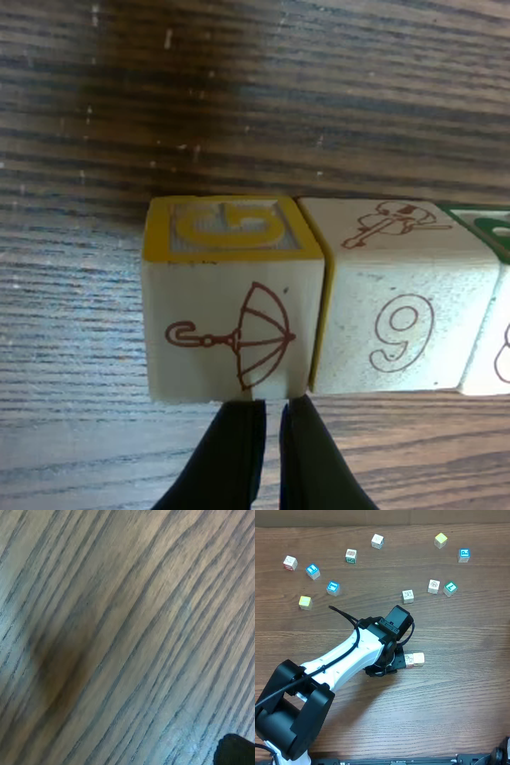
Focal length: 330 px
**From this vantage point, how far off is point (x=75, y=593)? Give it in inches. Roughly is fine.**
6

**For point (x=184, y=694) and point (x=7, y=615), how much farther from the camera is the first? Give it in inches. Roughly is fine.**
1

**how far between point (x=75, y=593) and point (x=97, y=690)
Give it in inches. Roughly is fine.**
2

